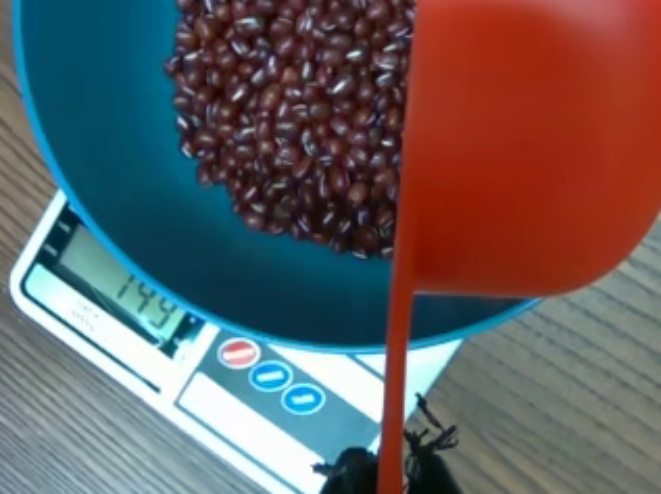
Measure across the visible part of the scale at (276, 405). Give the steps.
Actual span ≈ 14.5 cm
Opposite edges: (23, 249), (360, 445)
Apparent span = √((360 - 23)² + (445 - 249)²) = 390 px
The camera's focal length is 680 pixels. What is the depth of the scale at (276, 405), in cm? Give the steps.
Distance from the camera = focal length × actual span / apparent span = 680 × 14.5 / 390 = 25.3 cm
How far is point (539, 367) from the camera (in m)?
0.26
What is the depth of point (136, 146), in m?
0.19
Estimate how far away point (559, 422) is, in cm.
25.7
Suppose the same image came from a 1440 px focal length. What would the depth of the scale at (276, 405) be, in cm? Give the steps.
Distance from the camera = focal length × actual span / apparent span = 1440 × 14.5 / 390 = 53.5 cm
